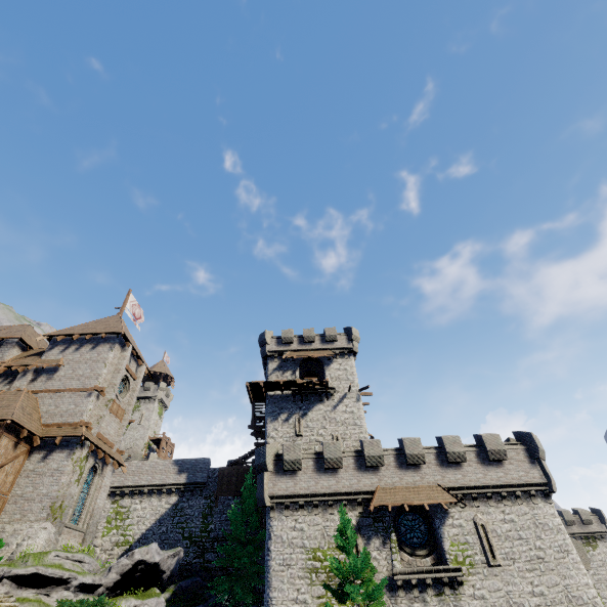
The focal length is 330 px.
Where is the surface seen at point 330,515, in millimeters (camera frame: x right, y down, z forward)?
(1786, 14592, 21880)

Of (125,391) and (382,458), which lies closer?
(382,458)

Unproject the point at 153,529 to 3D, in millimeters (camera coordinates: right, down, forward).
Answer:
(-15294, 23169, 32079)

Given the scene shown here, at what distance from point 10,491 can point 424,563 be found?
26.4 m

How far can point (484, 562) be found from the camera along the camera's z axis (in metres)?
20.2

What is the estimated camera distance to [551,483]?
74.8ft

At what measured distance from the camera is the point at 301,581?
63.8 ft

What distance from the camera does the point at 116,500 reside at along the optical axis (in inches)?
1329

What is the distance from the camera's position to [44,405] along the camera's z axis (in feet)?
78.5

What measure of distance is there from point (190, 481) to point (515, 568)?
2950cm

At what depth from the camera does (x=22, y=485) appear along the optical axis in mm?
20151

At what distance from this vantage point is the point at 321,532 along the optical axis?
2120 cm

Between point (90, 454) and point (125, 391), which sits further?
point (125, 391)

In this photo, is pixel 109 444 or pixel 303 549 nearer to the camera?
pixel 303 549

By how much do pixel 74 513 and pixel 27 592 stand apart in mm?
5403

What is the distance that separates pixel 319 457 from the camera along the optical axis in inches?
947

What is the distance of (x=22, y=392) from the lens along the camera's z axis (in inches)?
902

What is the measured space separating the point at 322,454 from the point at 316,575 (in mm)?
7100

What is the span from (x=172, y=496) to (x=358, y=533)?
22579 mm

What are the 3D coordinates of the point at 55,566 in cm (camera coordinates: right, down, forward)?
(-1376, 1472, 1734)

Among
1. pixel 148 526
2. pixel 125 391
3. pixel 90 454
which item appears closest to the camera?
pixel 90 454

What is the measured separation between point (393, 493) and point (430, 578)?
15.5 ft

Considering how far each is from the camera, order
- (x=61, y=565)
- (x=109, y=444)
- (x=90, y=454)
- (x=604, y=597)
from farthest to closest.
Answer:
(x=604, y=597)
(x=109, y=444)
(x=90, y=454)
(x=61, y=565)
